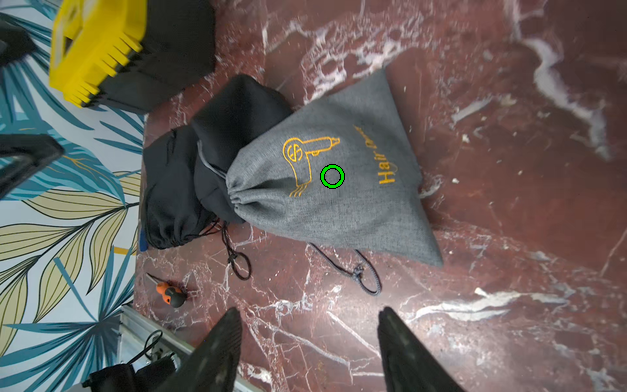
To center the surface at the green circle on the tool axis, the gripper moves 0.9 in to the right and 0.3 in up.
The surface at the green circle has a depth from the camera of 8.2 in.
